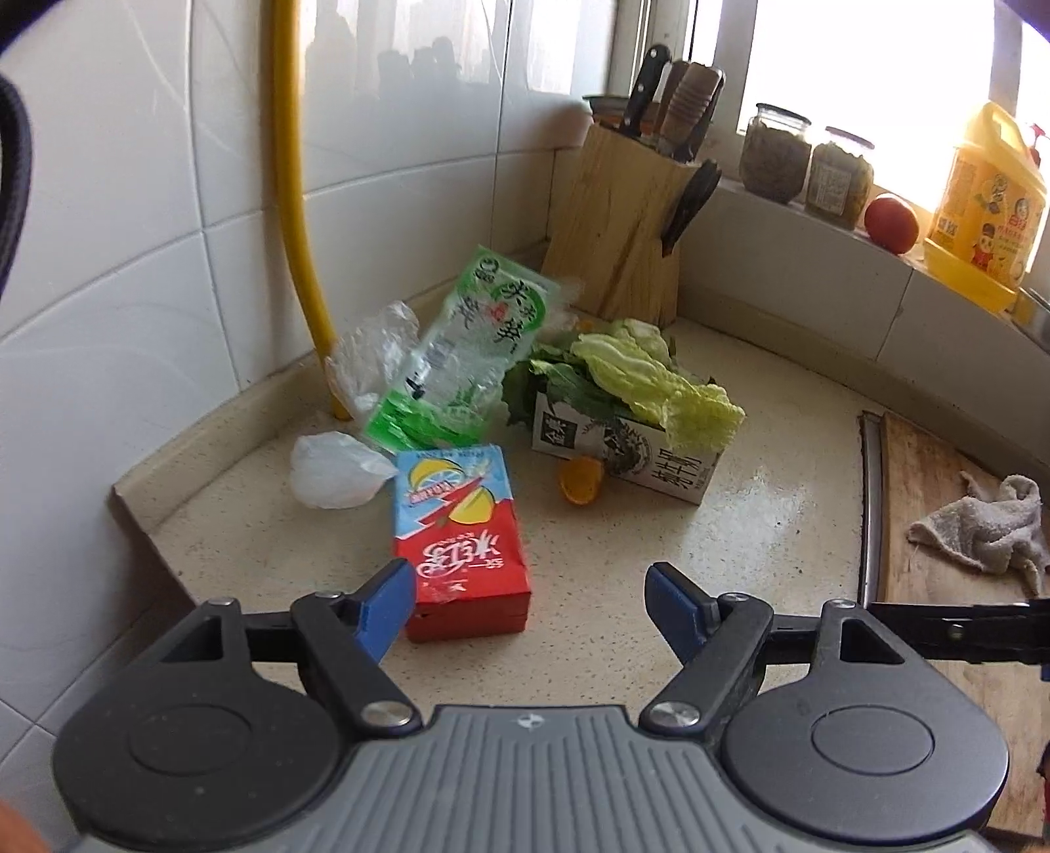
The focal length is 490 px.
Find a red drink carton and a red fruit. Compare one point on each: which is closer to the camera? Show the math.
Red drink carton: at (453, 504), depth ≈ 24.5 cm
Red fruit: at (891, 223), depth ≈ 38.1 cm
Compare the depths: 24.5 < 38.1
Closer: red drink carton
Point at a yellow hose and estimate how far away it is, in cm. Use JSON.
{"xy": [300, 256], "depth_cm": 28.9}
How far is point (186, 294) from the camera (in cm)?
23.9
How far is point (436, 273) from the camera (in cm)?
45.0
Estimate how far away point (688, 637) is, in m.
0.098
